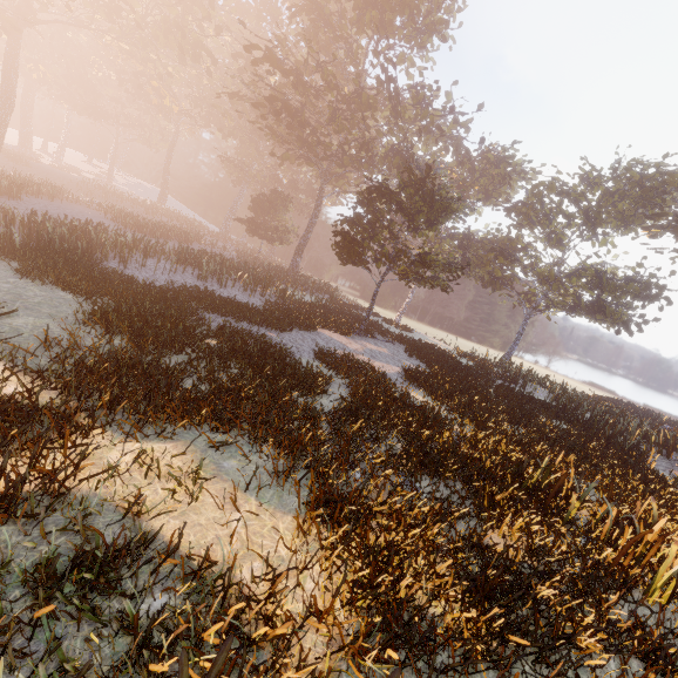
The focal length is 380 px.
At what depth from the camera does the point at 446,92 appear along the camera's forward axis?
99.6 ft

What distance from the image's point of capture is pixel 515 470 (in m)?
8.60

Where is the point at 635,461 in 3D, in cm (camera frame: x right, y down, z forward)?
(1037, 431, 1291)

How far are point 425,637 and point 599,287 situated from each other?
3130 cm

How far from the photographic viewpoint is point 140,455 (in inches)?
183

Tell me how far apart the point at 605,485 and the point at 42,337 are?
13.4m

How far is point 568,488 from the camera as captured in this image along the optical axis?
25.2 feet

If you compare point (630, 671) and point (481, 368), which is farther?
point (481, 368)

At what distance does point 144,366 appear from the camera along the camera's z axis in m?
7.00

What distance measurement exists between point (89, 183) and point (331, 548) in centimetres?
5737

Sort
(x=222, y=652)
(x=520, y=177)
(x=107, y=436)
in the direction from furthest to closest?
(x=520, y=177) > (x=107, y=436) > (x=222, y=652)

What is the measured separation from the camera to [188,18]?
3405cm

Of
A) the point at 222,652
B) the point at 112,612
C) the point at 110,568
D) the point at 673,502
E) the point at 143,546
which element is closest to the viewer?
the point at 222,652

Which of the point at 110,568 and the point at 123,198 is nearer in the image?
the point at 110,568

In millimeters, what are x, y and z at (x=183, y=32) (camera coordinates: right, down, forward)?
(-12654, -24964, 31315)

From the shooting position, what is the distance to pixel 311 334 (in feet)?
52.8

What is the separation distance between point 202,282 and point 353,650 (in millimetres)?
18303

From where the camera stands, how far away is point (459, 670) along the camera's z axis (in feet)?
11.9

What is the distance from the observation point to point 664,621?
17.9 ft

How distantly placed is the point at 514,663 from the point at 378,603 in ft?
4.61

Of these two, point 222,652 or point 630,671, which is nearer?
point 222,652

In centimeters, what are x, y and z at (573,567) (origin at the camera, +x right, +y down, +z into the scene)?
(362, 354, 569)

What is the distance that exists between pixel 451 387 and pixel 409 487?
8350mm
